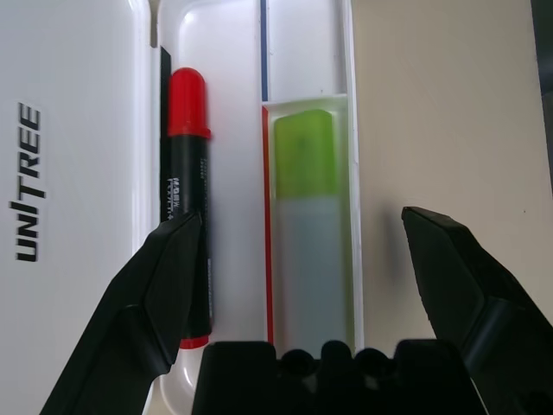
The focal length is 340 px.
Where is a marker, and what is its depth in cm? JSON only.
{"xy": [188, 134], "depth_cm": 14.7}
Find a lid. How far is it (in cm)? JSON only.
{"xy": [78, 215], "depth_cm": 12.6}
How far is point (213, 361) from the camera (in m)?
0.063
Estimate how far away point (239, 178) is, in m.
0.153
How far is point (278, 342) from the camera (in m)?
0.143
